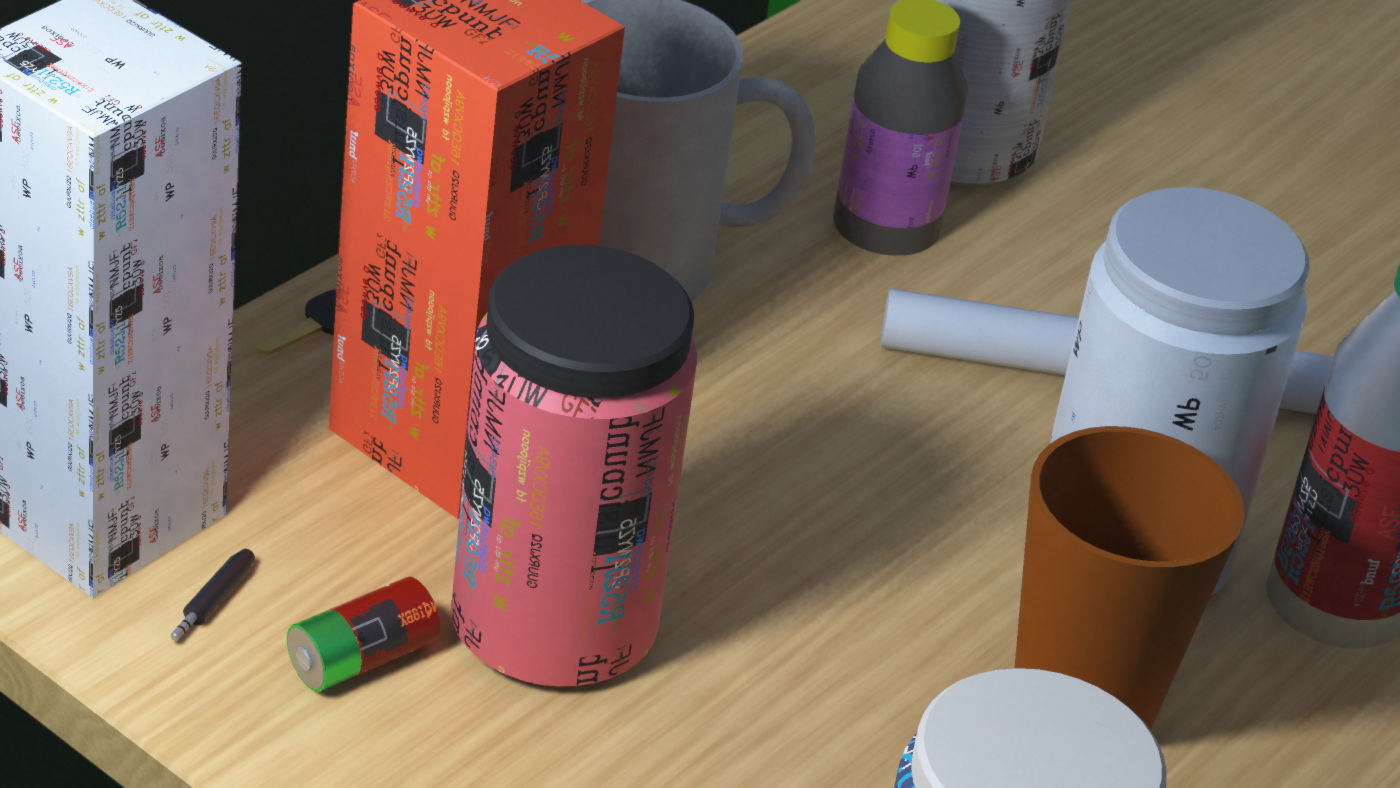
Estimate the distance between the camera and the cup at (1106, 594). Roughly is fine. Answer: About 1.2 m from the camera.
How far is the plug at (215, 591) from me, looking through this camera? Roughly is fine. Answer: Roughly 1.2 m from the viewpoint.
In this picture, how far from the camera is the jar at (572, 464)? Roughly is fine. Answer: 1.1 m.
